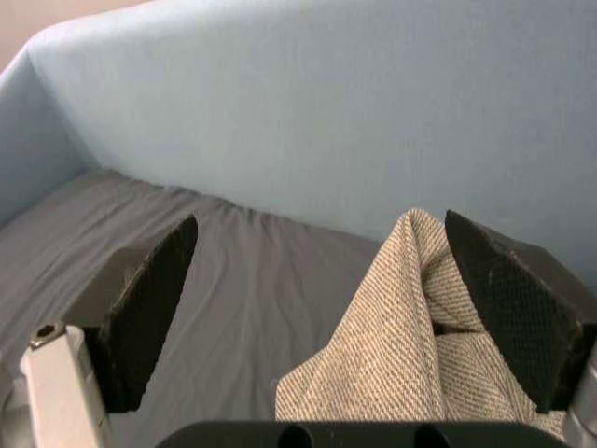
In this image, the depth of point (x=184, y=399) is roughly 44.8 cm.
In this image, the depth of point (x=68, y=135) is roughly 112.4 cm.
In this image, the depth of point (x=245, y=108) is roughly 66.2 cm.
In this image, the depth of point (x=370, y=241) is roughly 63.5 cm.
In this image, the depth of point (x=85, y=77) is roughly 94.5 cm.
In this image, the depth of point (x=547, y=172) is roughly 42.6 cm.
